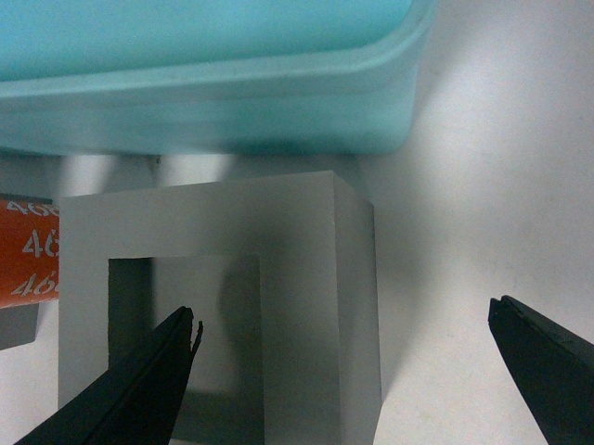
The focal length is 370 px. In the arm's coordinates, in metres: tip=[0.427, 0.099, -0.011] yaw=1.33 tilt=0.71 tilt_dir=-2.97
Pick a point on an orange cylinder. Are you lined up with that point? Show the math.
Orange cylinder: pixel (30, 224)
Where the gripper would land, going straight down: (326, 309)
Offset right in the picture ≈ -0.125 m
Offset up in the picture ≈ 0.027 m
Picture right, in the arm's axes = (cos(yaw), sin(yaw)) = (cos(1.33), sin(1.33)) = (0.238, 0.971)
Picture up, in the arm's axes = (-sin(yaw), cos(yaw)) = (-0.971, 0.238)
Move = offset right × picture right + offset up × picture up = -0.125 × (0.238, 0.971) + 0.027 × (-0.971, 0.238) = (-0.056, -0.115) m
Target = tip + move = (0.427, 0.099) + (-0.056, -0.115) = (0.371, -0.016) m
Length of the move = √((-0.056)² + (-0.115)²) = 0.128 m
Lined up (within 0.02 m)? 0.128 ≥ 0.02, so no
